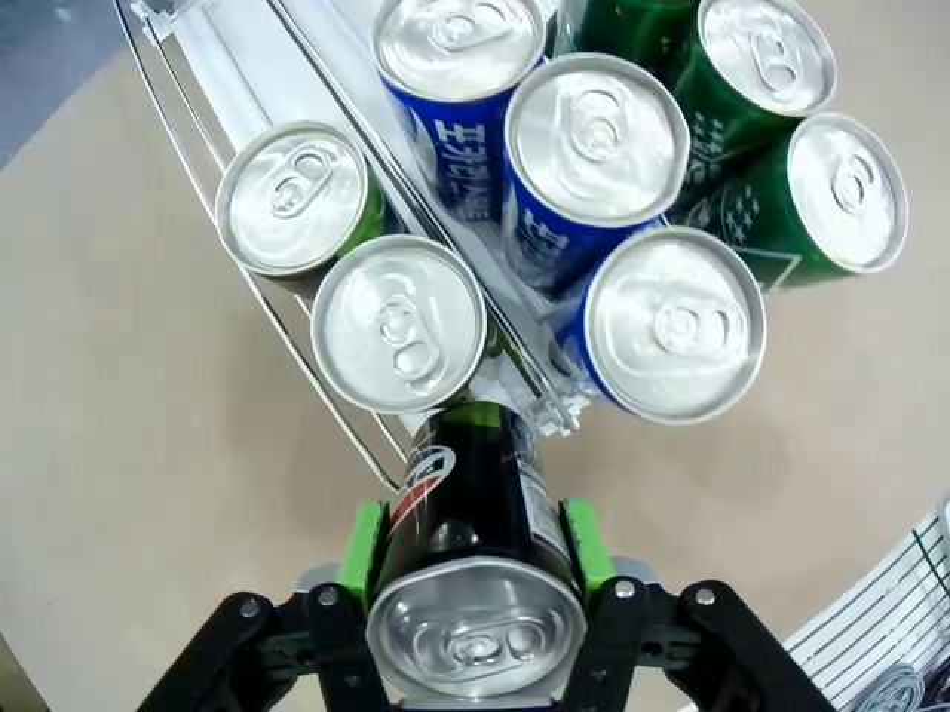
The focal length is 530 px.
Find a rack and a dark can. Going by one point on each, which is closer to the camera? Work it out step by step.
Rack: pixel (229, 67), depth ≈ 27.5 cm
Dark can: pixel (477, 614), depth ≈ 10.3 cm
Comparison: 10.3 < 27.5
Closer: dark can
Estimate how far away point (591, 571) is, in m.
0.113
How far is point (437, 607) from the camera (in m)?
0.103
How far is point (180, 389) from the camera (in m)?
0.283
